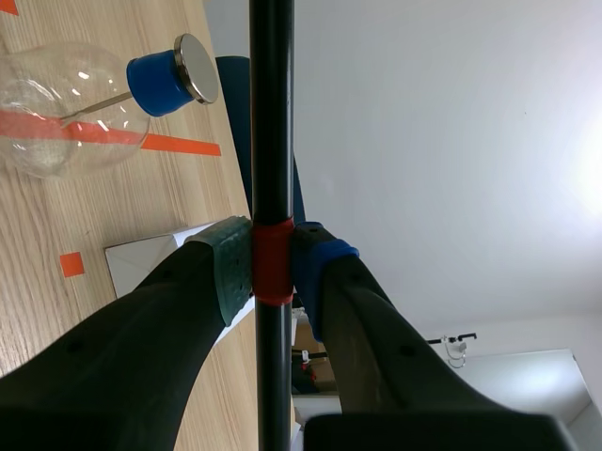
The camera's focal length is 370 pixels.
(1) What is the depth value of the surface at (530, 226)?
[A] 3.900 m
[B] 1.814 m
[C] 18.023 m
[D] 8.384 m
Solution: B
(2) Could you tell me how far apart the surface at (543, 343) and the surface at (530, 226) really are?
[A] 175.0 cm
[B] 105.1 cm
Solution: B
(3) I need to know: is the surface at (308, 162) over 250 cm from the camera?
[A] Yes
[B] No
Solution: B
